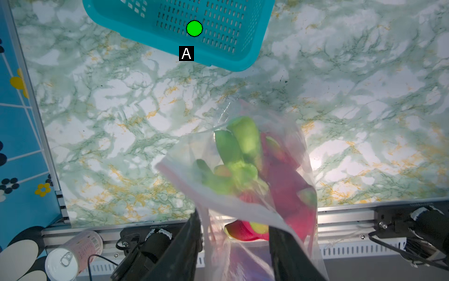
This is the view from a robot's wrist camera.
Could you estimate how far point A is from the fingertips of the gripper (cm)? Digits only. 33.5
